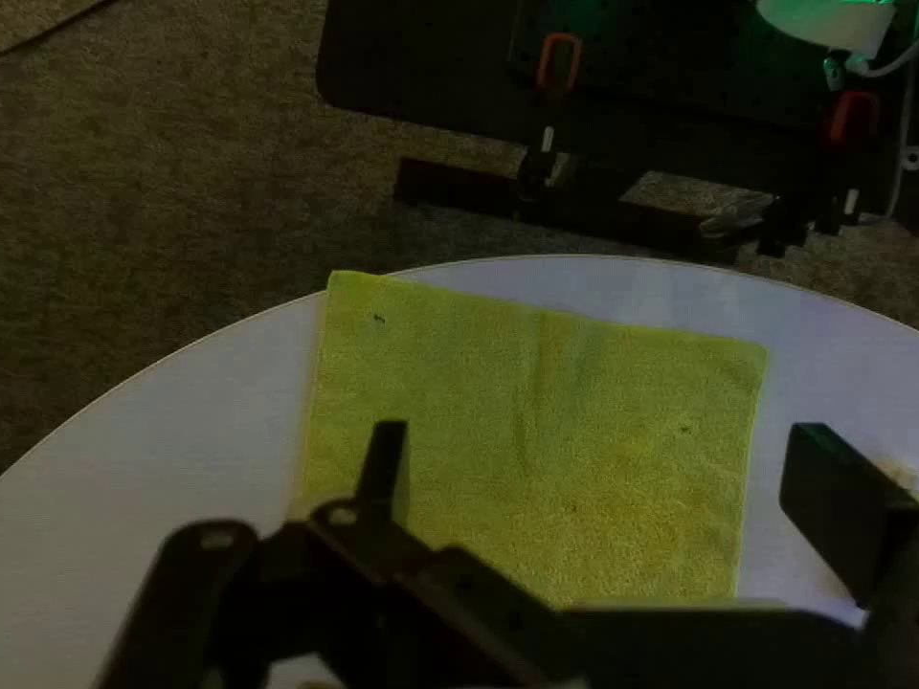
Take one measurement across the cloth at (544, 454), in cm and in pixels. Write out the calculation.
Physical span ≈ 35.9 cm
Edges: (309, 412), (742, 490)
Span in pixels = sqrt((742 - 309)^2 + (490 - 412)^2) = 440 px
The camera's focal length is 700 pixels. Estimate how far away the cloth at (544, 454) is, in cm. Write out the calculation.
Depth = focal length * physical span / span in pixels = 700 * 35.9 / 440 = 57.1 cm
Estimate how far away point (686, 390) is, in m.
0.569
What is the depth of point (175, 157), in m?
1.341
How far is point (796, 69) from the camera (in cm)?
55.6
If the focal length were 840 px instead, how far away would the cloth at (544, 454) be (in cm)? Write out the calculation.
Depth = focal length * physical span / span in pixels = 840 * 35.9 / 440 = 68.5 cm
